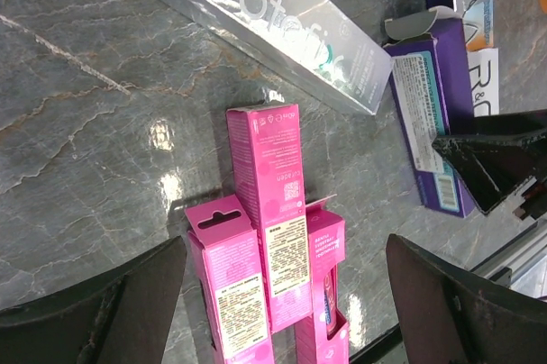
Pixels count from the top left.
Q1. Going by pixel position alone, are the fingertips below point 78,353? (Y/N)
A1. N.

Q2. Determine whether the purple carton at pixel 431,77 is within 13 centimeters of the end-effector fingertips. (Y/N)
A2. N.

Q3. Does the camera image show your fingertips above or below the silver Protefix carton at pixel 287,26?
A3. Below.

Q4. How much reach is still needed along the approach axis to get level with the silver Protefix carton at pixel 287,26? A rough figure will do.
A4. 12 centimeters.

